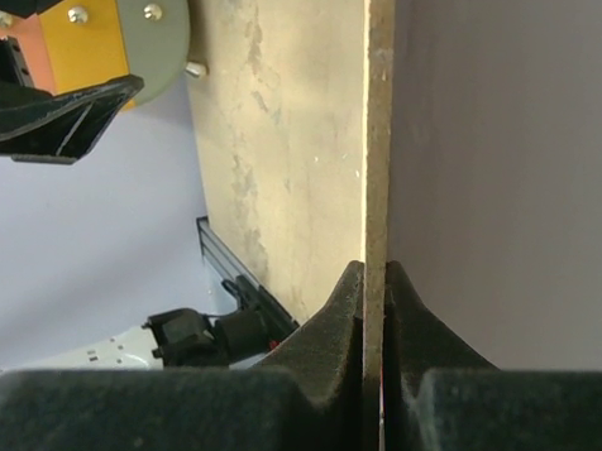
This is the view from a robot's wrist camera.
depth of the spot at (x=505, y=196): 0.295 m.
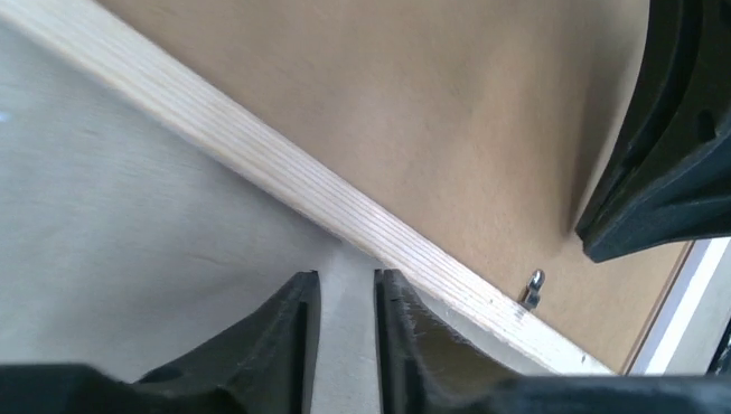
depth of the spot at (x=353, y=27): 0.147 m.
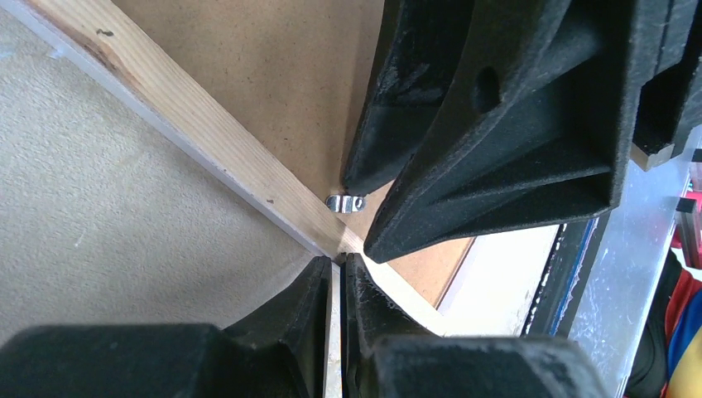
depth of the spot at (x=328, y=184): 0.149 m.
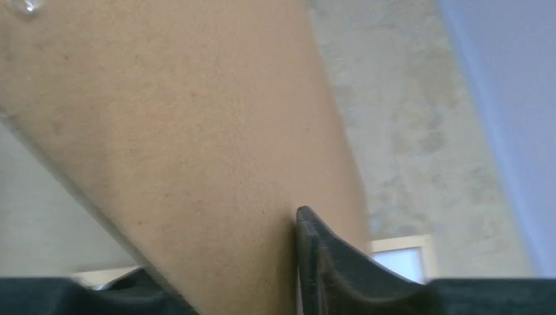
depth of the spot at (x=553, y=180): 0.539 m.
